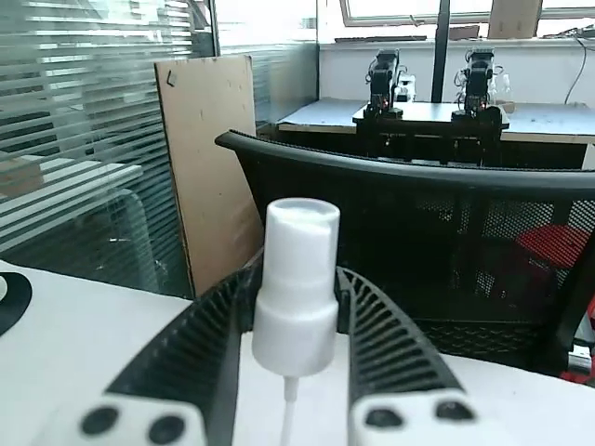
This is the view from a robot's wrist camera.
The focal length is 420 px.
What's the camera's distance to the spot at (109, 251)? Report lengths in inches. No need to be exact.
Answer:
40 in.
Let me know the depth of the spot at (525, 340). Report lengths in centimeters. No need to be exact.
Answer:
55 cm.
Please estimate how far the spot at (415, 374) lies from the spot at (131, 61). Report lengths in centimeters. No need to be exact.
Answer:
103 cm.
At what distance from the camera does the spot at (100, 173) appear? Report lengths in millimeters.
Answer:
947 mm.
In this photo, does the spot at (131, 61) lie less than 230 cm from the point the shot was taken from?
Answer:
Yes.
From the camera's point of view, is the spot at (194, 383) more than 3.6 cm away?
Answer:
Yes.
